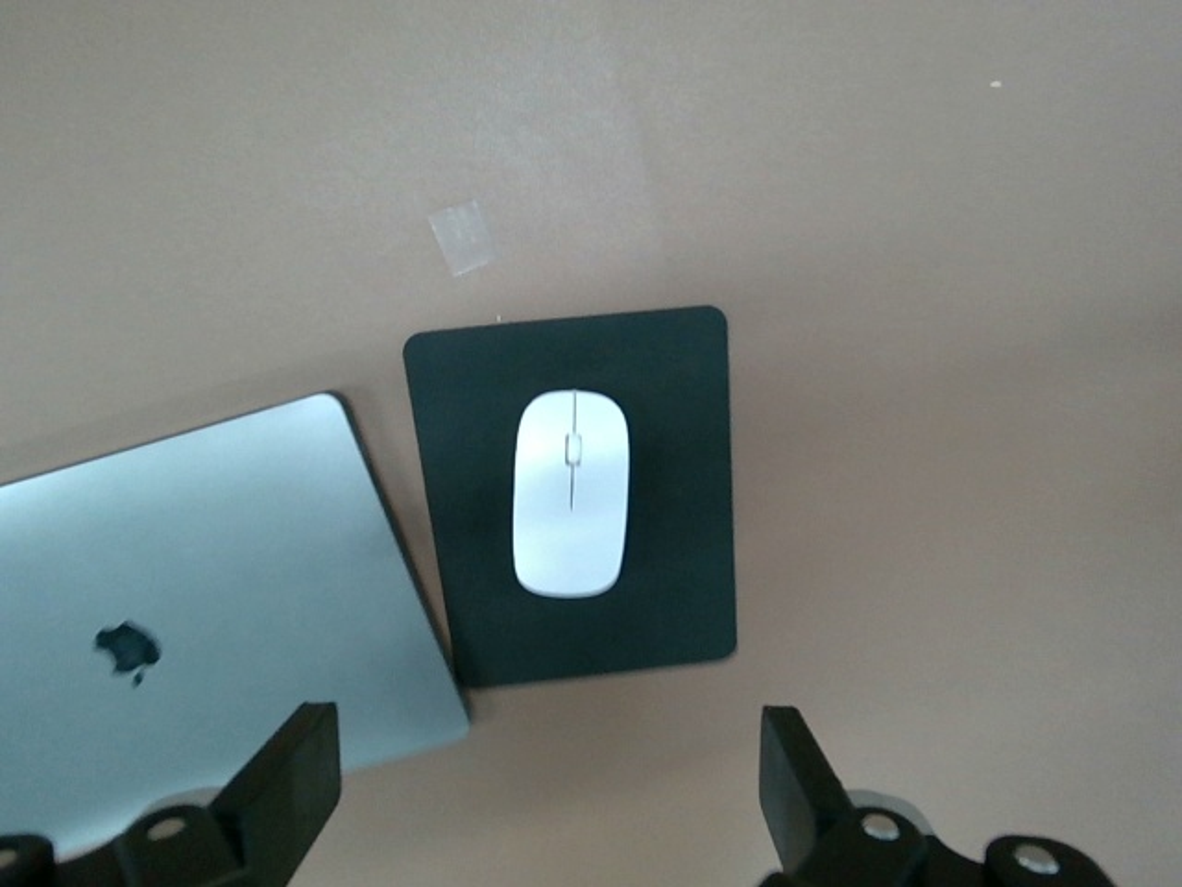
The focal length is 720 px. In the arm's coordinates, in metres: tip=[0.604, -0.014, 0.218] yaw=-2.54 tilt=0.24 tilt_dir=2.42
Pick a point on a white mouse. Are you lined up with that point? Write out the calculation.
White mouse: at (573, 433)
Spot straight below the gripper: (550, 444)
Gap right in the picture ≈ 0.012 m
Gap up in the picture ≈ 0.005 m
Picture right, in the arm's axes = (cos(yaw), sin(yaw)) = (cos(-2.54), sin(-2.54)) = (-0.824, -0.566)
Picture up, in the arm's axes = (-sin(yaw), cos(yaw)) = (0.566, -0.824)
Move = gap right × picture right + gap up × picture up = 0.012 × (-0.824, -0.566) + 0.005 × (0.566, -0.824) = (-0.007, -0.011) m
Goal = tip + move = (0.604, -0.014) + (-0.007, -0.011) = (0.597, -0.025) m
Distance to move = √((-0.007)² + (-0.011)²) = 0.013 m
Lined up (within 0.02 m)? 0.013 < 0.02, so yes
